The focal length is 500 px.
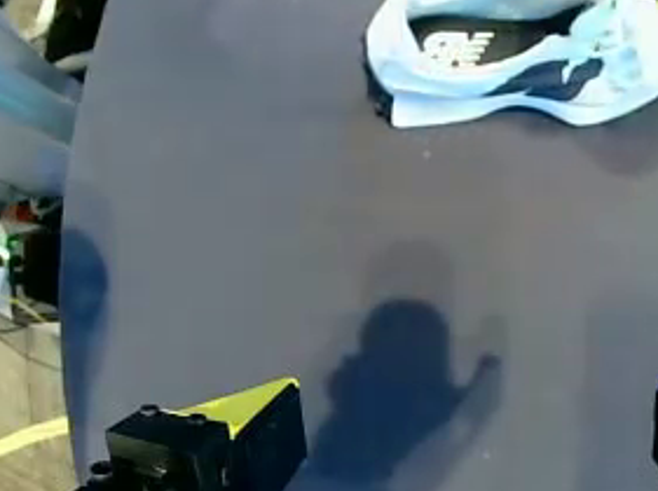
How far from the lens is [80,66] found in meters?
0.995

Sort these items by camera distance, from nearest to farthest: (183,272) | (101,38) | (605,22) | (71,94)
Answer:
(605,22)
(183,272)
(101,38)
(71,94)

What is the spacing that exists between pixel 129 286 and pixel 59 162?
1.519 ft

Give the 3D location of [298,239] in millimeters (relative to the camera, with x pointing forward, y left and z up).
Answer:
(411, 26, 5)

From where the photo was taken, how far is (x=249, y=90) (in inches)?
16.85

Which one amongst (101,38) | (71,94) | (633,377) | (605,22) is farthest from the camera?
(71,94)

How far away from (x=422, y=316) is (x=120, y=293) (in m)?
0.281

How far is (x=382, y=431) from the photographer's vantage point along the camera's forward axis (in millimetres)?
391

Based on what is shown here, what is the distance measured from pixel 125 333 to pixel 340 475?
0.762ft

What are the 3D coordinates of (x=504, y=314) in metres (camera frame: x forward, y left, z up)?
(0.377, -0.139, -0.057)

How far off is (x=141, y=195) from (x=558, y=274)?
378 mm

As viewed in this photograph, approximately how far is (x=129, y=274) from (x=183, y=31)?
0.769ft

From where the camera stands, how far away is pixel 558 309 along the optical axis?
0.369m

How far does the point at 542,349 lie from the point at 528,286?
5.5cm

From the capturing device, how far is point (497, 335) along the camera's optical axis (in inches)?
14.85

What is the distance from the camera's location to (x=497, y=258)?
1.248 ft

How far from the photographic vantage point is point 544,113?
14.90 inches

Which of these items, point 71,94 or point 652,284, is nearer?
point 652,284

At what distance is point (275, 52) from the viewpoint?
16.78 inches

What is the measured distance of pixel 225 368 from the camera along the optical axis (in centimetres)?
41.8

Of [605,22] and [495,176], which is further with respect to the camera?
[495,176]

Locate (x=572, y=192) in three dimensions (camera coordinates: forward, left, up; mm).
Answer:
(371, -200, 43)
